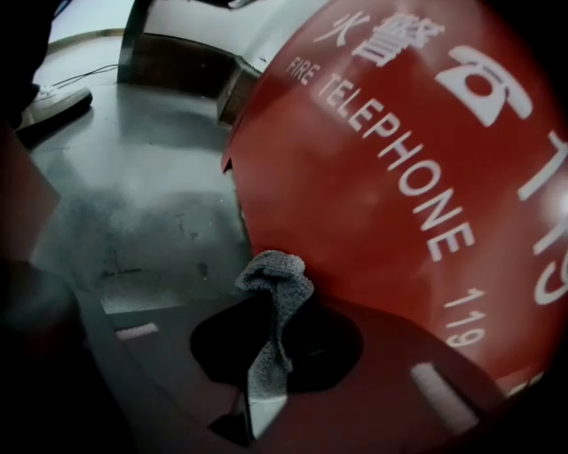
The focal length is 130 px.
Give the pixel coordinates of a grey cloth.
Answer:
(274,289)

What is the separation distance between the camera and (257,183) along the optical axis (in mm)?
138

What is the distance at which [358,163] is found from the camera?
2.47 inches

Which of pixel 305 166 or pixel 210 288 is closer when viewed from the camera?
pixel 305 166

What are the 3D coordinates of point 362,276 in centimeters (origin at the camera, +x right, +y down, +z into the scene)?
(4.5, 2.9, 6.5)

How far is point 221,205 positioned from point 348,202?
18.1 cm

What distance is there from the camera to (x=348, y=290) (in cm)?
7.3

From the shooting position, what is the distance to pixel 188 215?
158 millimetres

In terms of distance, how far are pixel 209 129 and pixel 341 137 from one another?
1.045 ft

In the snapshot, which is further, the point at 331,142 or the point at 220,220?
the point at 220,220

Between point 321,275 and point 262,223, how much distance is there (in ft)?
0.25

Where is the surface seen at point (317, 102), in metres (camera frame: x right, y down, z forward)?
(0.025, -0.086, 0.074)

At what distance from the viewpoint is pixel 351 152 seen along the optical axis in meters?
0.07

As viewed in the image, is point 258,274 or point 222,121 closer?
point 258,274

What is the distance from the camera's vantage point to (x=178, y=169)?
0.565 ft

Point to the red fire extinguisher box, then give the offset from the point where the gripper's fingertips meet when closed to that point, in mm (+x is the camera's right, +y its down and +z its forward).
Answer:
(399,177), offset (62, -74, -58)

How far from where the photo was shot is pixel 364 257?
0.06 m

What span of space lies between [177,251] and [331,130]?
187mm

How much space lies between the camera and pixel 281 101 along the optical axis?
0.336ft
